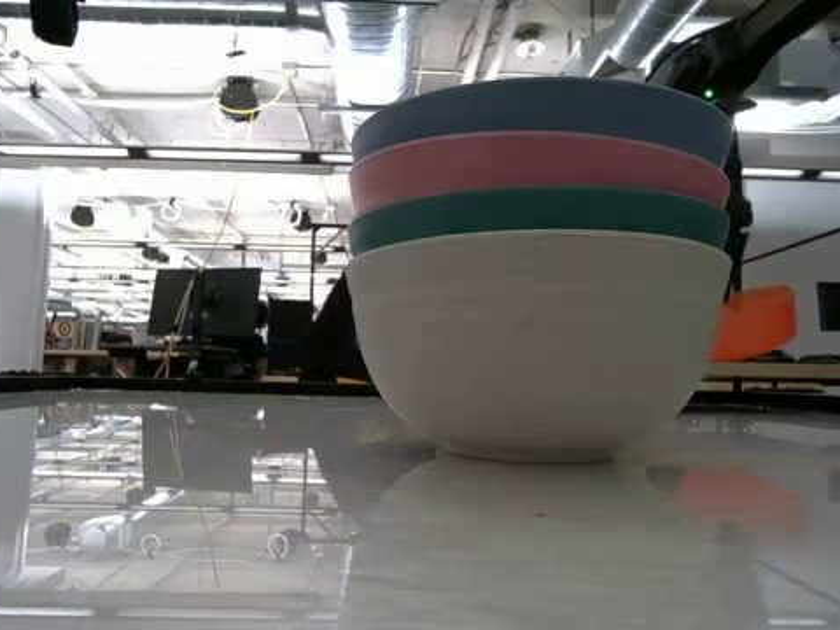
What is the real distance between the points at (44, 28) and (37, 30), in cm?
0.8
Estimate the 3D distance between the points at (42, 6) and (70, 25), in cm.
2.0
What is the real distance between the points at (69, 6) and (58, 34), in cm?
2.2
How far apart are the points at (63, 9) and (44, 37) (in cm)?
2.7
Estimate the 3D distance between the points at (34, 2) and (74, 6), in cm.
5.5
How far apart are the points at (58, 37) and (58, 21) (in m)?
0.011
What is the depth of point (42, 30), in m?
0.421
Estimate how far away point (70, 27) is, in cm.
42.4
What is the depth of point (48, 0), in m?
0.410
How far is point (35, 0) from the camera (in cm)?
41.2
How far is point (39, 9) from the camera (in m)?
0.414
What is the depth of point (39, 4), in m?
0.412
